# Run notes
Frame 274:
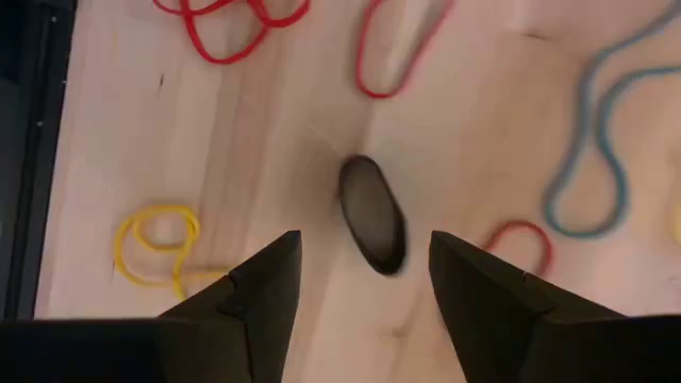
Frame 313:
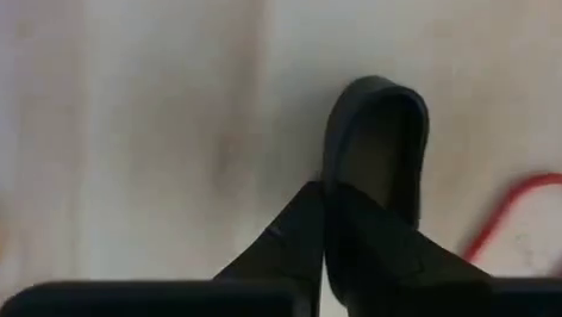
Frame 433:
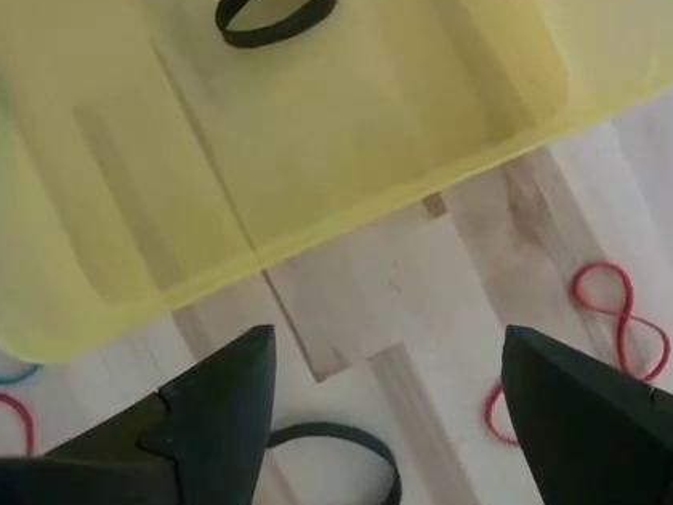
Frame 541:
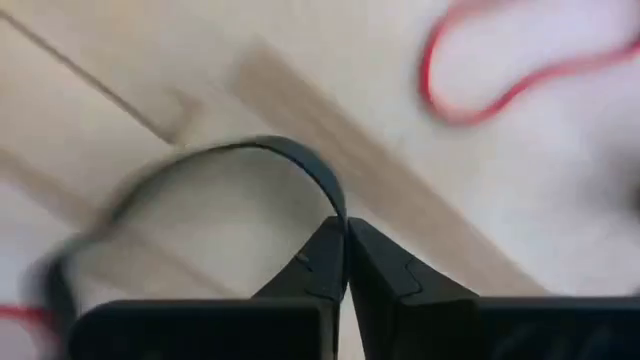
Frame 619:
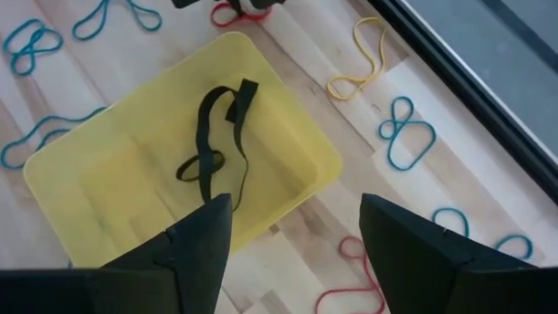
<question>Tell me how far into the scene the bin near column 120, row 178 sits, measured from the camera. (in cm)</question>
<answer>Roughly 33.5 cm from the viewpoint.</answer>
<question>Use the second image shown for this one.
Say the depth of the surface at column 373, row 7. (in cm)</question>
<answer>9.1 cm or so.</answer>
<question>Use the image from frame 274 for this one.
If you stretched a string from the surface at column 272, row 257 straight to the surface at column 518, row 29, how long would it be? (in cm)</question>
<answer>About 14.6 cm.</answer>
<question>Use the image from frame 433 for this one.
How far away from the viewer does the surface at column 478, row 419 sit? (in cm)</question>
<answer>It's roughly 23.9 cm from the lens.</answer>
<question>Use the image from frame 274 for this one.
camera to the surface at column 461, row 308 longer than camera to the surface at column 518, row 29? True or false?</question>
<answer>False</answer>
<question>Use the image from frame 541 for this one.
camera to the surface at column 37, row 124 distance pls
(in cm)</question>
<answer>About 10.8 cm.</answer>
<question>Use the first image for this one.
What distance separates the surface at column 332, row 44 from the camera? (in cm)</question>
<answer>Its depth is about 15.2 cm.</answer>
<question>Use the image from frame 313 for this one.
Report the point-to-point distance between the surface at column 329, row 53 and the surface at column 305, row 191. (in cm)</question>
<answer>They're about 3.5 cm apart.</answer>
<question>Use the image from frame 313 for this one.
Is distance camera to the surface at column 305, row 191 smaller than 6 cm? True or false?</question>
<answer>False</answer>
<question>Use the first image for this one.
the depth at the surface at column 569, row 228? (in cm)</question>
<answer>Depth: 16.4 cm.</answer>
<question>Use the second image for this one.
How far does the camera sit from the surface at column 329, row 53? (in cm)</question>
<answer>That's 9.4 cm.</answer>
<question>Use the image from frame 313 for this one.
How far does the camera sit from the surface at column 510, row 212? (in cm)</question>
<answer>It's roughly 10.6 cm from the lens.</answer>
